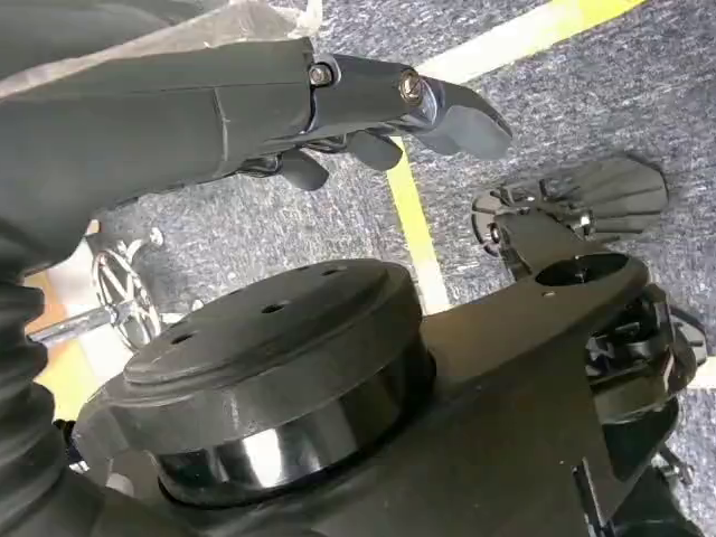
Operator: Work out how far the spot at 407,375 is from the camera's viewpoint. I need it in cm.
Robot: 16.3 centimeters
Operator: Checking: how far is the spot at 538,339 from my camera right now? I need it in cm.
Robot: 18.8 centimeters
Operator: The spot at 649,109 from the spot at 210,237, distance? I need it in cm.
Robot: 89.4 centimeters
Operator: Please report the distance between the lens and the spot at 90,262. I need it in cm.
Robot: 140.0 centimeters
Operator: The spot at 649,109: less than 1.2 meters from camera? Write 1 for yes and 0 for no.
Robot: 1
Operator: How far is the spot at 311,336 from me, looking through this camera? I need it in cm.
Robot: 14.2 centimeters
